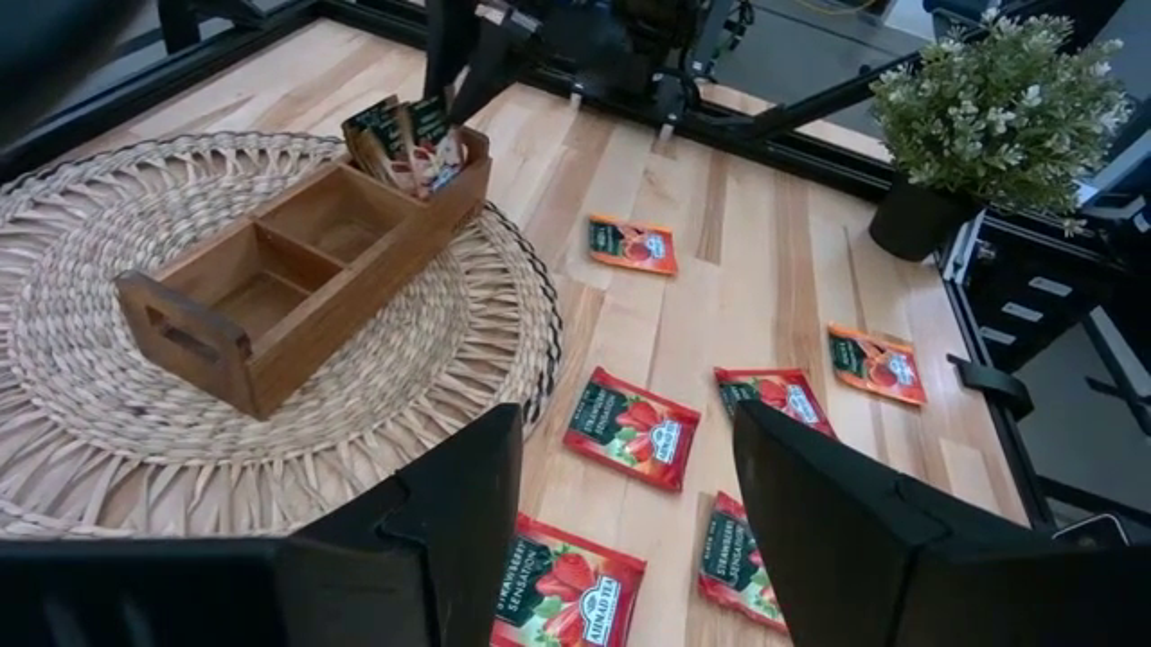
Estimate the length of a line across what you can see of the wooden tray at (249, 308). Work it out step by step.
Physical size: about 25.0 cm
Edges: (160, 364), (486, 188)
Apparent size = sqrt((486 - 160)^2 + (364 - 188)^2) = 370 px
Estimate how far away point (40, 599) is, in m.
0.035
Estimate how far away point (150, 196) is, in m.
0.400
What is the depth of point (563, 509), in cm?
32.0
